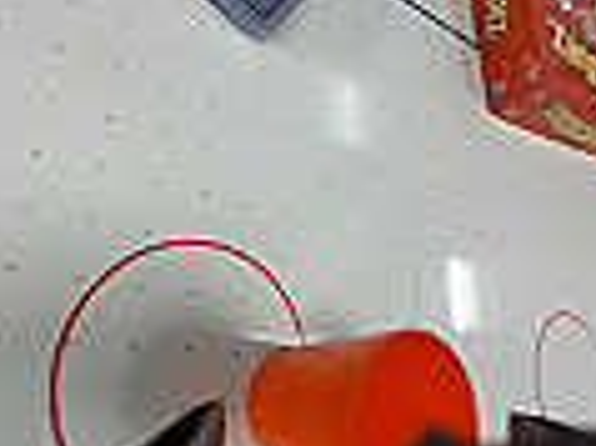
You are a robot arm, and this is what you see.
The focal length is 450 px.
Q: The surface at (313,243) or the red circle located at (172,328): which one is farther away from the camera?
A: the surface at (313,243)
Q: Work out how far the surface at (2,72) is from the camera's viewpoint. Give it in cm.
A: 18.6 centimeters
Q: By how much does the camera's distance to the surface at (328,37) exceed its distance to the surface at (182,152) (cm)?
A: 8.0 centimeters
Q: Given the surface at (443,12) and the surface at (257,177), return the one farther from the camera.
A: the surface at (443,12)
